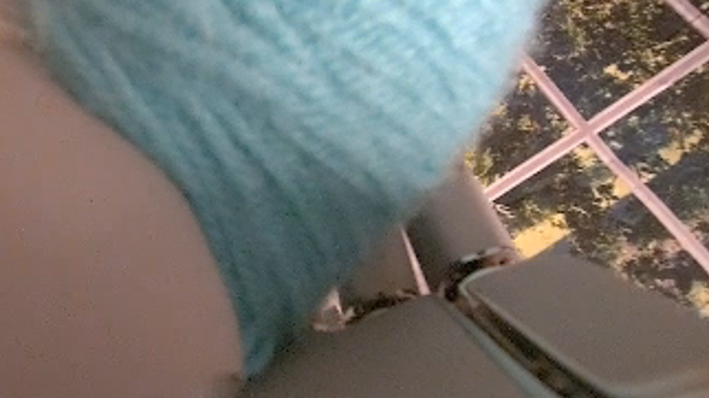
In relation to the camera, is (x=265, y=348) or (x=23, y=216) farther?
(x=265, y=348)

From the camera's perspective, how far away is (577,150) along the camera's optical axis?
0.534m

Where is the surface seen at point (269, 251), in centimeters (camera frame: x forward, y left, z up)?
(7.6, 1.3, -0.8)

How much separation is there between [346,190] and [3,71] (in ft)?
0.183

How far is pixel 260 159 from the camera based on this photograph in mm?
72

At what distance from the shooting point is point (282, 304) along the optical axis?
3.10 inches

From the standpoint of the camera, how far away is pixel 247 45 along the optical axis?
0.222ft

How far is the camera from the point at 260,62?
0.226 ft

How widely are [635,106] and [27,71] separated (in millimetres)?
561

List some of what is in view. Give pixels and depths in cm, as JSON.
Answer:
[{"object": "ball", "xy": [263, 1], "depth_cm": 6.8}]

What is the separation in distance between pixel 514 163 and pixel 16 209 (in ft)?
1.682

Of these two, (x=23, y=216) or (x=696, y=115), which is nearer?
(x=23, y=216)

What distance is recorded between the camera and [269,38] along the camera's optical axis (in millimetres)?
69

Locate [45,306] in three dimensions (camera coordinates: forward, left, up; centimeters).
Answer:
(5.2, 3.7, -1.2)

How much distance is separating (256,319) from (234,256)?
10 mm

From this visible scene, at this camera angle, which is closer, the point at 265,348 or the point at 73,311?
the point at 73,311

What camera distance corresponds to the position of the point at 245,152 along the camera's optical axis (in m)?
0.071

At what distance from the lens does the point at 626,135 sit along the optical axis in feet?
1.761
